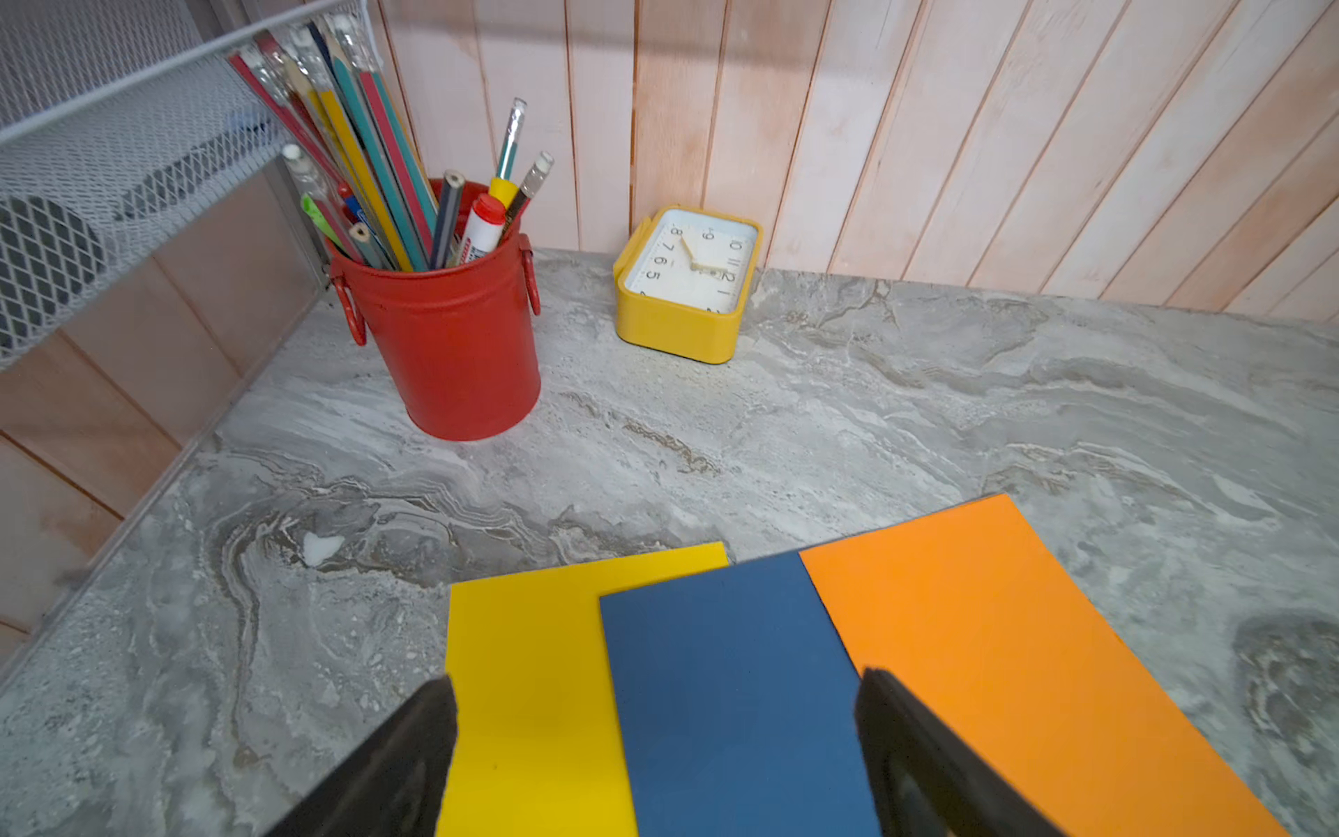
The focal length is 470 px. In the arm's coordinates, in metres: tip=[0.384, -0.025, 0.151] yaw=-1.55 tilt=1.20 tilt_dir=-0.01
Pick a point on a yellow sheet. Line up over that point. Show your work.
Yellow sheet: at (535, 688)
Going straight down, the gripper lands at: (638, 789)
Gap right in the picture ~ -0.047 m
Gap up in the picture ~ 0.036 m
Picture right, in the arm's axes = (cos(yaw), sin(yaw)) = (cos(-1.55), sin(-1.55)) = (0.021, -1.000)
Picture up, in the arm's axes = (-sin(yaw), cos(yaw)) = (1.000, 0.021)
Move = gap right * picture right + gap up * picture up = -0.047 * (0.021, -1.000) + 0.036 * (1.000, 0.021) = (0.035, 0.048) m
Target = tip + move = (0.384, -0.025) + (0.035, 0.048) = (0.419, 0.023) m
Distance to move = sqrt(0.035**2 + 0.048**2) = 0.059 m
Lined up to begin with (within 0.02 m)? 0.059 >= 0.02, so no
